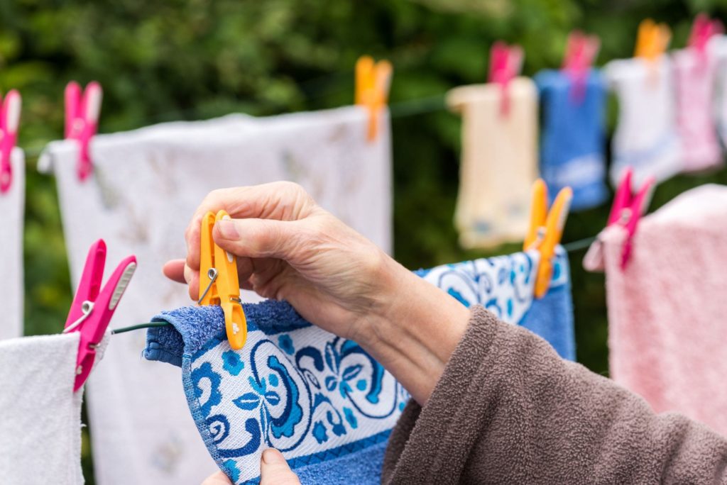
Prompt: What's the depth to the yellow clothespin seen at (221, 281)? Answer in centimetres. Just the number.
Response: 76.1

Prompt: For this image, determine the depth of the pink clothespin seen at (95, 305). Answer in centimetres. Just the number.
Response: 72.8

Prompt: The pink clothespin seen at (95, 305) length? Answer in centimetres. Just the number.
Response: 8.5

